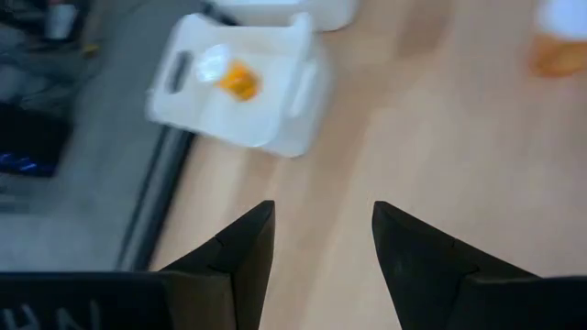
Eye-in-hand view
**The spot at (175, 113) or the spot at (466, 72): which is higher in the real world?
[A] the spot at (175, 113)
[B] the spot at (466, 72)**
[A]

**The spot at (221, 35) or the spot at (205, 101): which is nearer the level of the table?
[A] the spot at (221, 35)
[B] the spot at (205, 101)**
[B]

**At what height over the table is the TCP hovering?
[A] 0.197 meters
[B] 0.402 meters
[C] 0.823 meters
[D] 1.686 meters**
[A]

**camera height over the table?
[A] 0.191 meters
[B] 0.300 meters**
[B]

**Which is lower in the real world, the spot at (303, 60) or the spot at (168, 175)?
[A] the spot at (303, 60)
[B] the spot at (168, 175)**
[B]

